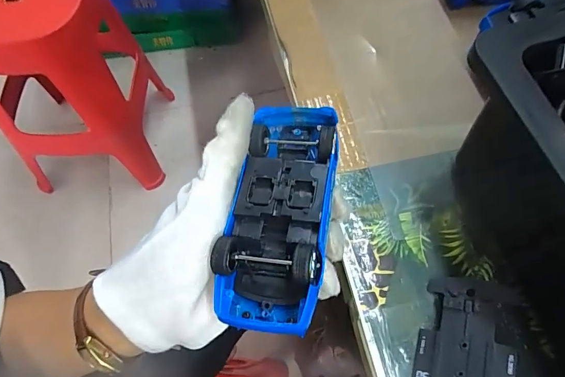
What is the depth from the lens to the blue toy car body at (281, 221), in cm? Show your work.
Opposite edges: (284, 106), (261, 332)
Real size parallel to the image plane ~ 12.5 cm
Apparent size = sqrt((284 - 261)**2 + (332 - 106)**2) = 227 px
Focal length ~ 370 px
Distance from the camera = focal length * real size / apparent size = 370 * 12.5 / 227 = 20.4 cm
